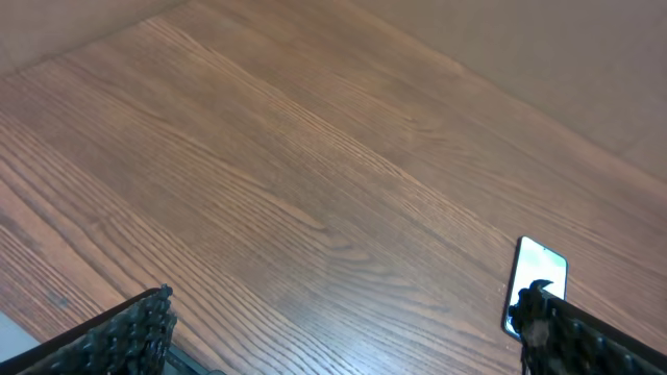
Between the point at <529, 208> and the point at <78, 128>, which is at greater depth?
Between the point at <529, 208> and the point at <78, 128>, the one lying at greater depth is the point at <529, 208>.
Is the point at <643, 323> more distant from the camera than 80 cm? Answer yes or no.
No.
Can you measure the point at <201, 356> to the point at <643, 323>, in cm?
The real-world distance between the point at <201, 356> and the point at <643, 323> is approximately 59.2 cm.
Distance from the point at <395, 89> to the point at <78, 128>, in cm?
As the crow flies, the point at <78, 128> to the point at <395, 89> is 50.2 cm.
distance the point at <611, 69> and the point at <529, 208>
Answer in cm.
The actual distance between the point at <611, 69> and the point at <529, 208> is close to 32.9 cm.
